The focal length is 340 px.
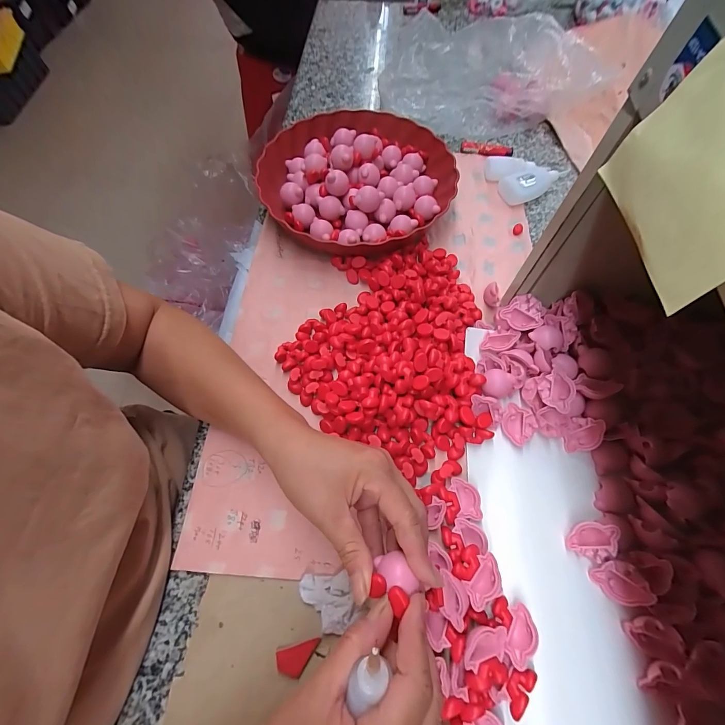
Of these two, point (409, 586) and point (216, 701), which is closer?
point (409, 586)

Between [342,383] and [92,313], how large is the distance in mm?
206

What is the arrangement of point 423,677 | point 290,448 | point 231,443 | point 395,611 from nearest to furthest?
point 423,677
point 395,611
point 290,448
point 231,443

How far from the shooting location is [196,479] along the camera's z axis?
0.316 m

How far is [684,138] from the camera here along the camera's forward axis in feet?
0.470

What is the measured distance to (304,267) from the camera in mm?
424

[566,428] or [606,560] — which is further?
[566,428]

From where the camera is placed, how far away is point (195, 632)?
26.8 cm

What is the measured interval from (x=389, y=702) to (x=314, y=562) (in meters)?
0.131

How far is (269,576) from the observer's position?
0.925 feet

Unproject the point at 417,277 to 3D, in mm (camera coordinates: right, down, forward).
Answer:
(62, -96, 384)

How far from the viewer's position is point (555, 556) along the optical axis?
0.934ft

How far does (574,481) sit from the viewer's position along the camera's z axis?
0.302 meters

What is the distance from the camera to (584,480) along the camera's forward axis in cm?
30.3

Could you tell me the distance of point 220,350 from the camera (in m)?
0.321

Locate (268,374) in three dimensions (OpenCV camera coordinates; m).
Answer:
(-0.099, 0.013, 0.362)

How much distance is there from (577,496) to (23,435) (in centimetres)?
39.2

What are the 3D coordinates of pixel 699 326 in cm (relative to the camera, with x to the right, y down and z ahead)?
(32.2, -3.4, 32.7)

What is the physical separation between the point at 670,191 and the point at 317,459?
23.4 cm

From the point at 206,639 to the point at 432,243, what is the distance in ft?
1.496

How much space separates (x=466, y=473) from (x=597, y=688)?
0.171 metres

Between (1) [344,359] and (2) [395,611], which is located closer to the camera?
(2) [395,611]

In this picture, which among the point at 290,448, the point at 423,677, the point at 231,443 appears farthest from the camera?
the point at 231,443
